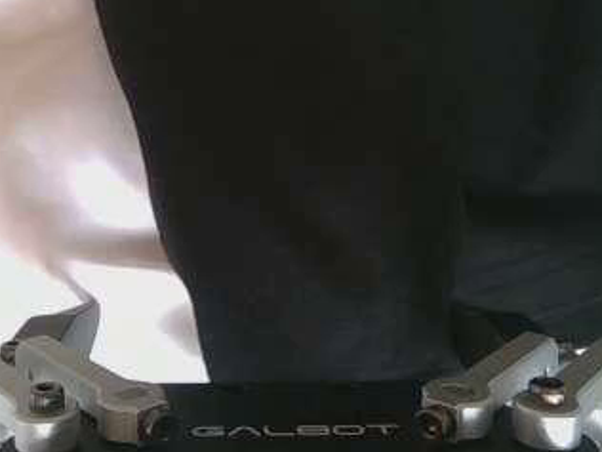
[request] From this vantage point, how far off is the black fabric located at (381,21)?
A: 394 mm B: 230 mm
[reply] B: 230 mm
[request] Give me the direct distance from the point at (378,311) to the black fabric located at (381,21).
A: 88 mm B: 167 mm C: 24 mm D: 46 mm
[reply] A: 88 mm
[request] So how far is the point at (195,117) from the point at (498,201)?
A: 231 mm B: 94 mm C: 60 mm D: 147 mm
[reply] B: 94 mm
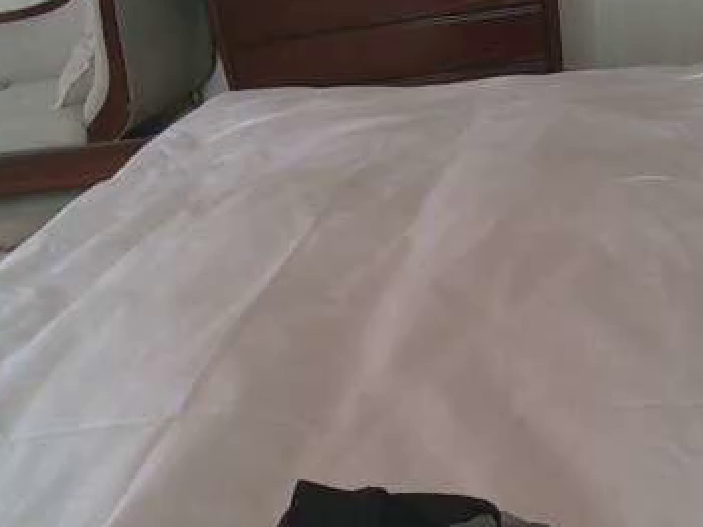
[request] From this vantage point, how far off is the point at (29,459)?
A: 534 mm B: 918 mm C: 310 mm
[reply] A: 534 mm
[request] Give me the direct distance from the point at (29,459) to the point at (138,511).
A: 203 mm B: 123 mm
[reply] B: 123 mm
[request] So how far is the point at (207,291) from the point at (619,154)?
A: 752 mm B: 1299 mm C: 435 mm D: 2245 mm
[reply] C: 435 mm
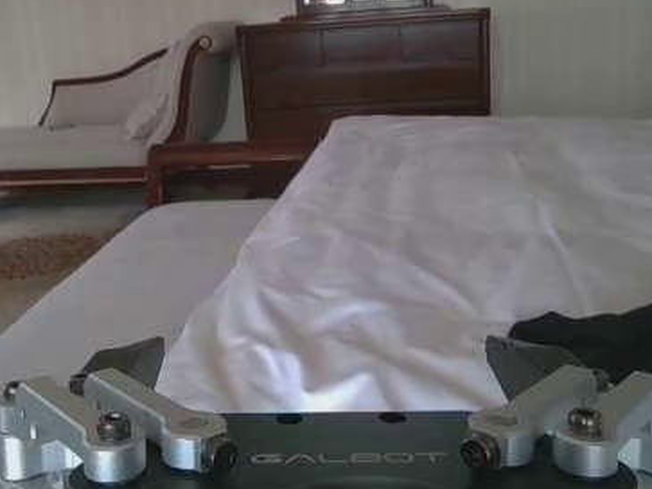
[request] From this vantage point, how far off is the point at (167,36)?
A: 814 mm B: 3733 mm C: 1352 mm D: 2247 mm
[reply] B: 3733 mm
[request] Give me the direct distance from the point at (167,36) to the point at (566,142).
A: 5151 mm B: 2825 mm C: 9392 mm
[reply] B: 2825 mm
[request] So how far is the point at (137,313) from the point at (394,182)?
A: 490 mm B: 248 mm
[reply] A: 490 mm
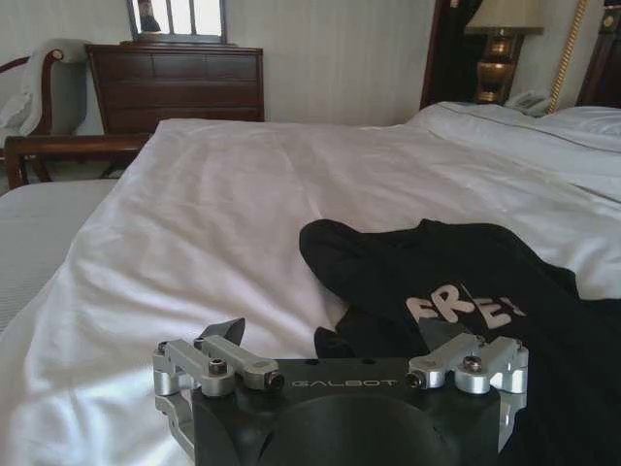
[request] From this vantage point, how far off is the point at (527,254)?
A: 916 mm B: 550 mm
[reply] B: 550 mm
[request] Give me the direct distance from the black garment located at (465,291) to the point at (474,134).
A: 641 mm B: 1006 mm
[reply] B: 1006 mm
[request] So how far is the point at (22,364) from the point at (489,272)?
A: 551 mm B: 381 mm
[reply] A: 551 mm
